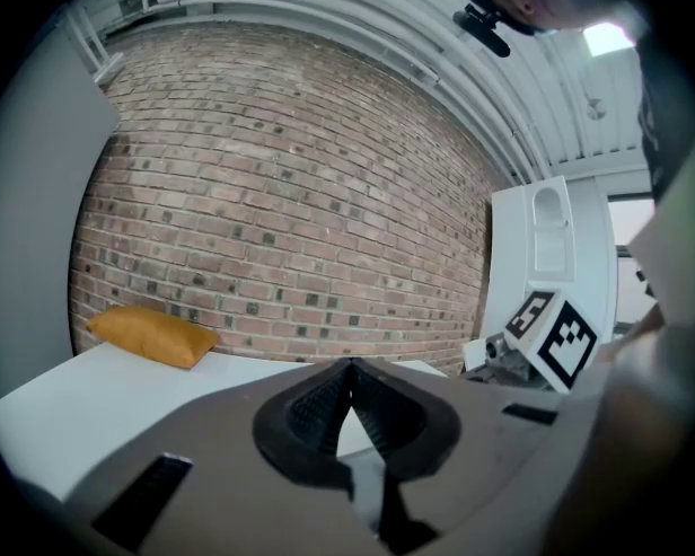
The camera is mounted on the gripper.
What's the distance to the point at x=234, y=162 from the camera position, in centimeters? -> 45.0 centimeters.
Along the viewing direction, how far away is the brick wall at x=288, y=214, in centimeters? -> 53.8 centimeters.
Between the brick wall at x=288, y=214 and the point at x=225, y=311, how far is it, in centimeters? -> 38.5 centimeters.
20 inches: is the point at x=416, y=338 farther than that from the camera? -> Yes.
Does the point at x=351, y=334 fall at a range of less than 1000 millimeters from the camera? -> Yes.
